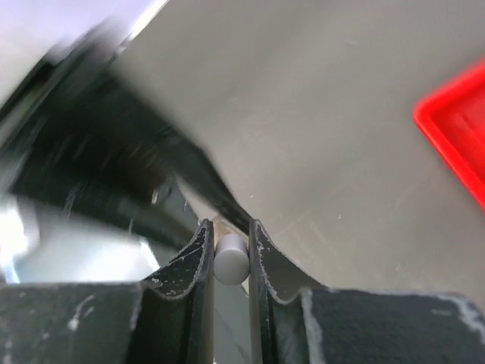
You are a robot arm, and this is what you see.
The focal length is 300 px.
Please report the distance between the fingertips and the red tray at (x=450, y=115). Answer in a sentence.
Measured from the fingertips, the red tray is 0.389 m away.

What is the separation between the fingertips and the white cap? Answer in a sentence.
Right now, the white cap is 0.037 m from the gripper tips.

